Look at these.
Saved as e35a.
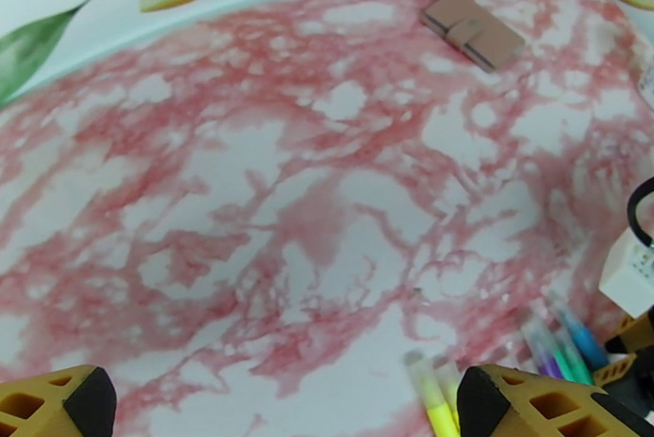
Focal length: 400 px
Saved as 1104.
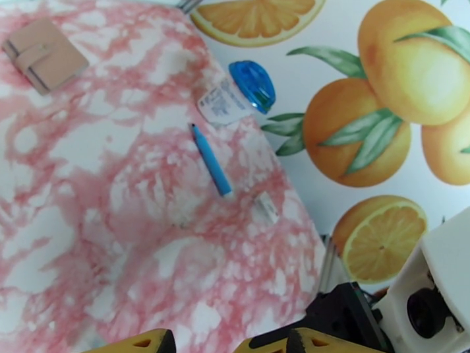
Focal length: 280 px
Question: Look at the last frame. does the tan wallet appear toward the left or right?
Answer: left

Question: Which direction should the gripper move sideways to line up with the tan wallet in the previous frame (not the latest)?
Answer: right

